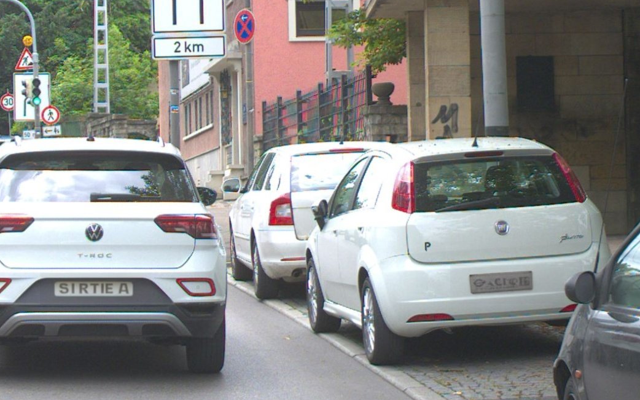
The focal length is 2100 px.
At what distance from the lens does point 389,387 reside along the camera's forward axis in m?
13.5

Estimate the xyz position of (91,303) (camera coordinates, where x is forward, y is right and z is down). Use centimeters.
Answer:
(1250, -136, 61)

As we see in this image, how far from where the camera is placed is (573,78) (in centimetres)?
2837

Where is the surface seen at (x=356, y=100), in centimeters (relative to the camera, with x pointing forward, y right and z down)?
(3381, 58, -159)

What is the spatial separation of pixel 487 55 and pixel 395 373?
11423 mm

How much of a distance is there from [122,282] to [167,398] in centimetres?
83

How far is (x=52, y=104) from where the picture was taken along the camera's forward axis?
2753 inches

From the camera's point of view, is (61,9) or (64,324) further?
(61,9)

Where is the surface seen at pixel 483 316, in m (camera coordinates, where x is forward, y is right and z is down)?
(13.77, 1.06, 0.75)

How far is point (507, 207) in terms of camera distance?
547 inches

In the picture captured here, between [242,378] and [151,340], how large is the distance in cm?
85

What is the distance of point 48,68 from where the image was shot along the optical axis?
229 ft

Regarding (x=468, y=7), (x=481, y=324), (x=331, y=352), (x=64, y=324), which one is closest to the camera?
(x=64, y=324)

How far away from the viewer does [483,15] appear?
2513 cm

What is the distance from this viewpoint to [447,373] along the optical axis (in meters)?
14.0

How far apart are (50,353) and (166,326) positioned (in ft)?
3.38

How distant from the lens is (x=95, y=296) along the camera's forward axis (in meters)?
12.7

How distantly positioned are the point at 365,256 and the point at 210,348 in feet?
7.99

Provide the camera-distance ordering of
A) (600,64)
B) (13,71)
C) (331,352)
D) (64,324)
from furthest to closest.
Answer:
(13,71)
(600,64)
(331,352)
(64,324)

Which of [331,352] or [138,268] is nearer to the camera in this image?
[138,268]

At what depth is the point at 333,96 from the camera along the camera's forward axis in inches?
1653

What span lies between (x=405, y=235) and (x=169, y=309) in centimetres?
202

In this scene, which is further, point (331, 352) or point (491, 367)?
point (331, 352)
